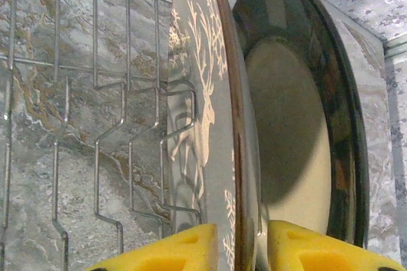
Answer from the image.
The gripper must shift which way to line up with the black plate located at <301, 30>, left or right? right
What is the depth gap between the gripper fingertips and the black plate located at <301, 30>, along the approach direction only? approx. 8.2 cm
